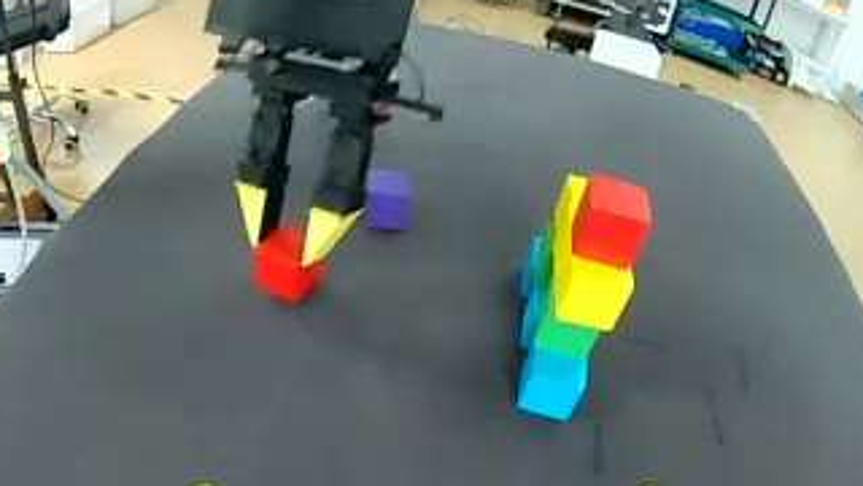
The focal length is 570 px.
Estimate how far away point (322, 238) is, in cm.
30.2
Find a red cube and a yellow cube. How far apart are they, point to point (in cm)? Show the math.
Red cube: at (613, 220), depth ≈ 25.0 cm
Yellow cube: at (589, 290), depth ≈ 26.4 cm
Gap across the image ≈ 3.3 cm
Depth gap = 26.4 − 25.0 = 1.4 cm
Straight-line distance = √(gap across the image² + depth gap²) = √(3.3² + 1.4²) = 3.6 cm
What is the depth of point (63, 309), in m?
0.297
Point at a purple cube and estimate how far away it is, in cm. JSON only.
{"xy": [387, 182], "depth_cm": 38.7}
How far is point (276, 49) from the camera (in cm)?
27.3
